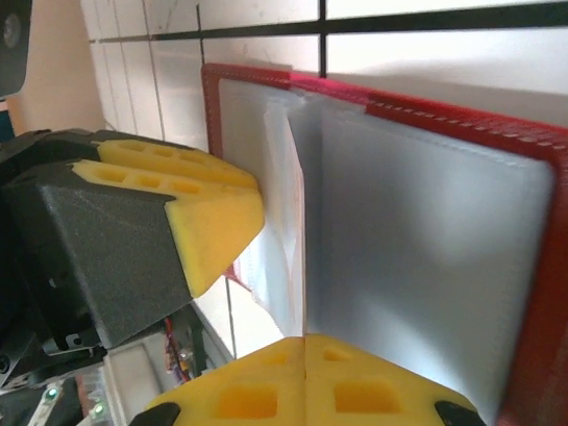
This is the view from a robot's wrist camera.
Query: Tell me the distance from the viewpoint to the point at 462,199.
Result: 7.9 cm
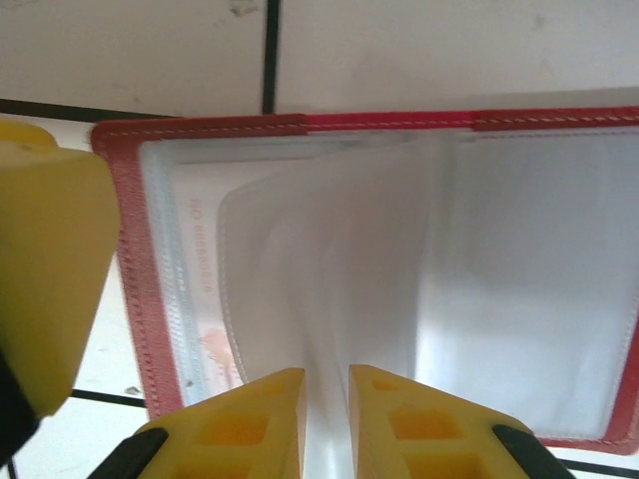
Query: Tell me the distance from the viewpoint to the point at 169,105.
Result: 10.7 cm
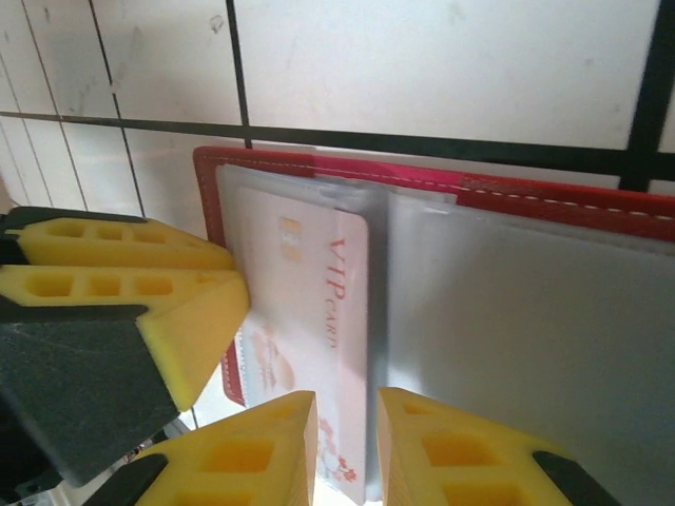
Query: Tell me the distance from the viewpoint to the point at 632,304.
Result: 6.5 cm
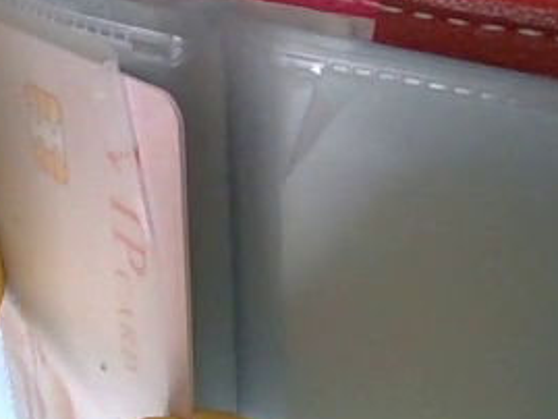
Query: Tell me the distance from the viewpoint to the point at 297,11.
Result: 7.9 cm
